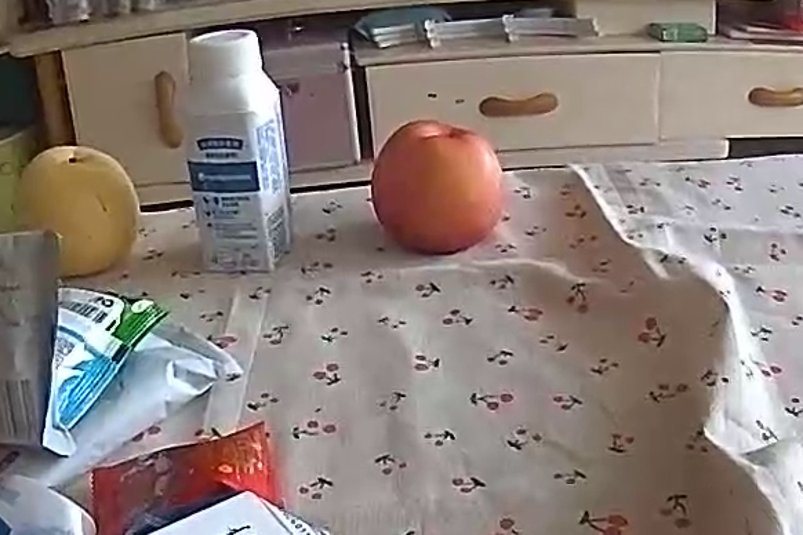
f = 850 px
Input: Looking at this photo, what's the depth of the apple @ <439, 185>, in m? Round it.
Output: 0.46 metres.
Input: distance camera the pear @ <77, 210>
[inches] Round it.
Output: 19 inches.
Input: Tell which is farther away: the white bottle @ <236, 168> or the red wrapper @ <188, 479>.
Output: The white bottle.
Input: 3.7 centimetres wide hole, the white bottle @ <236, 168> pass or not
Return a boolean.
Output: False
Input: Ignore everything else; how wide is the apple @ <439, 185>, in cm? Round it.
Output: 8 centimetres.
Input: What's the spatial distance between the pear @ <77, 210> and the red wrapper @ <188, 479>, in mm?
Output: 240 millimetres.
